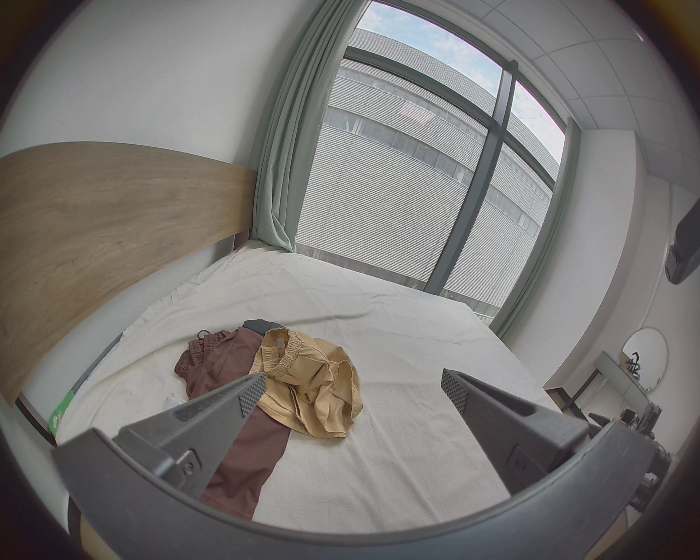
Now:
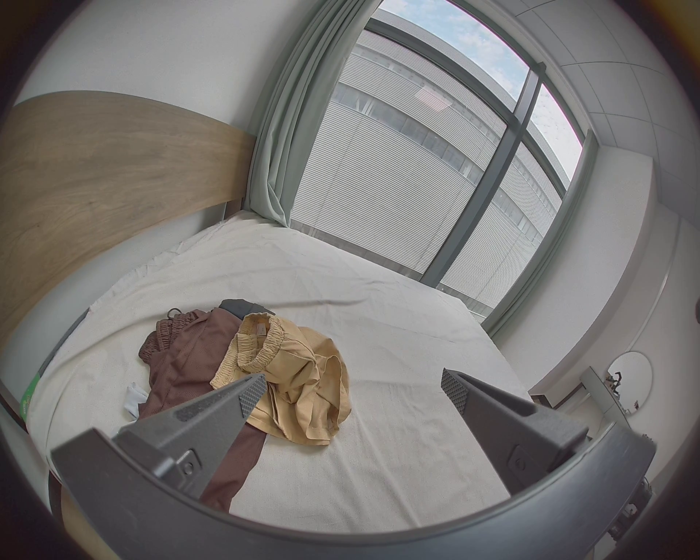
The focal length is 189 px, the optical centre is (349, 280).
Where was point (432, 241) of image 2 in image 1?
[431, 251]
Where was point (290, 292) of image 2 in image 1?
[302, 310]
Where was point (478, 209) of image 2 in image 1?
[471, 214]
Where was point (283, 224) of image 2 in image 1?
[289, 250]
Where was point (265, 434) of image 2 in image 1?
[289, 429]
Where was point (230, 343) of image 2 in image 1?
[255, 355]
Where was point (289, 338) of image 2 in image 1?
[306, 346]
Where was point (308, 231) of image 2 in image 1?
[313, 253]
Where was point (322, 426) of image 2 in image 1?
[339, 421]
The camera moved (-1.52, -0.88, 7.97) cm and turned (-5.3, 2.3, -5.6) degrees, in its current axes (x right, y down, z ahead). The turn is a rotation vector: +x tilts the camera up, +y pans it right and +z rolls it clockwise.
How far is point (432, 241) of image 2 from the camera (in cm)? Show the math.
In image 1: (431, 251)
Lens distortion: small
Without the rotation = (431, 251) rotated by (5.3, -2.3, 5.6) degrees = (427, 241)
Shift in x = 427 − 432 = -5 px, too small to triangulate
Estimated depth ≈ 150.0 cm
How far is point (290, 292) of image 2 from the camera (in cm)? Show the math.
In image 1: (302, 310)
Lens distortion: small
Without the rotation = (302, 310) rotated by (5.3, -2.3, 5.6) degrees = (292, 287)
Shift in y = 287 − 292 = -5 px, too small to triangulate
Estimated depth ≈ 66.9 cm
